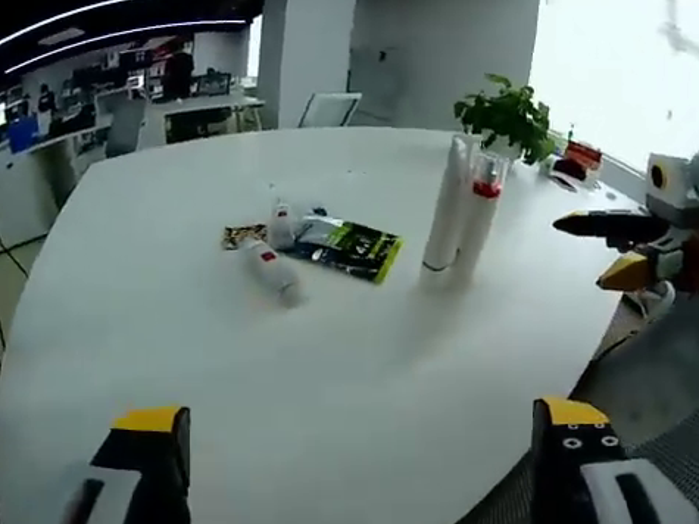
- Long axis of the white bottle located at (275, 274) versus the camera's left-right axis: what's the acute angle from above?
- approx. 44 deg
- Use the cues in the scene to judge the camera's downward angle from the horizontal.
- approx. 34 deg
